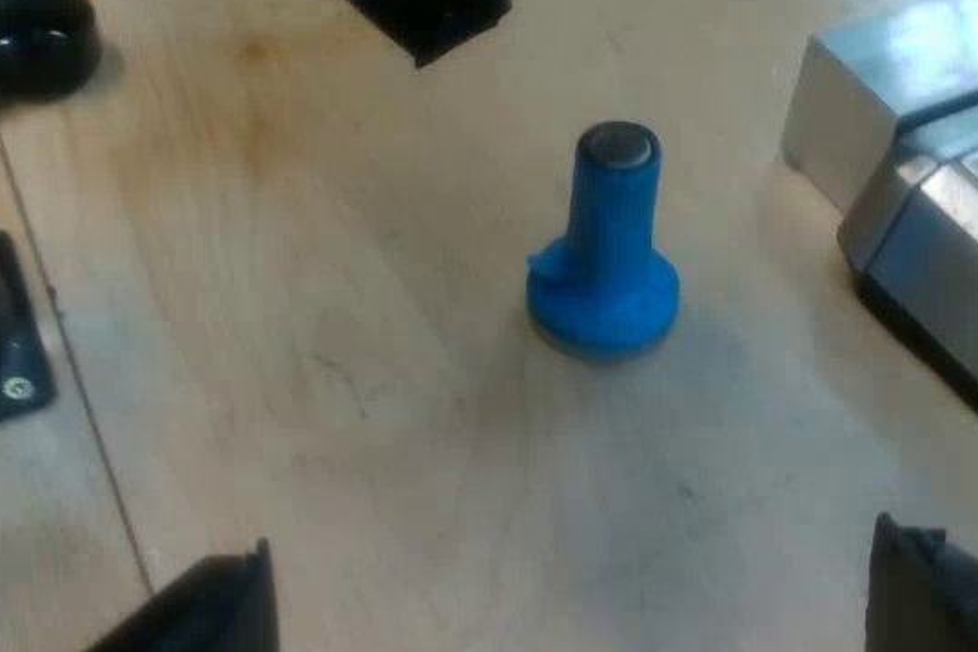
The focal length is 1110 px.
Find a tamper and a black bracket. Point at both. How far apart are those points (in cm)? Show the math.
Tamper: at (605, 244), depth ≈ 33.2 cm
Black bracket: at (0, 335), depth ≈ 33.9 cm
Gap in the image plane ≈ 18.5 cm
Depth gap = 33.9 − 33.2 = 0.7 cm
Total distance = √(gap in the image plane² + depth gap²) = √(18.5² + 0.7²) = 18.5 cm
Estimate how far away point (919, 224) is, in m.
0.34
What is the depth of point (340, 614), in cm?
29.6
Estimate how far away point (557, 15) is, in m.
0.47
